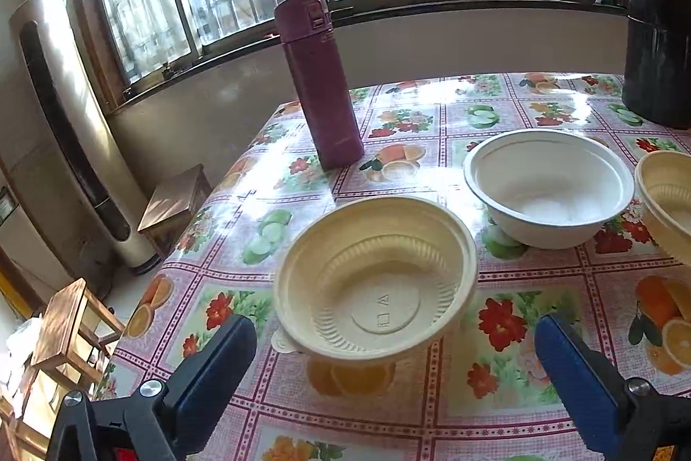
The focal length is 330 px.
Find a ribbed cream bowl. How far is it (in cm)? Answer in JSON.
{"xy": [376, 281], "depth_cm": 27.1}
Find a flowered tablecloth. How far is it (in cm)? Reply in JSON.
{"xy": [422, 409], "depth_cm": 18.5}
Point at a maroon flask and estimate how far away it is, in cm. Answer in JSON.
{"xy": [319, 82], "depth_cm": 35.8}
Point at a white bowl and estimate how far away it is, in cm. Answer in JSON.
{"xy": [550, 189], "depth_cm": 30.9}
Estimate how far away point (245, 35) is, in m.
1.217
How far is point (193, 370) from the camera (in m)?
0.072
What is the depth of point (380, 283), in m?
0.269
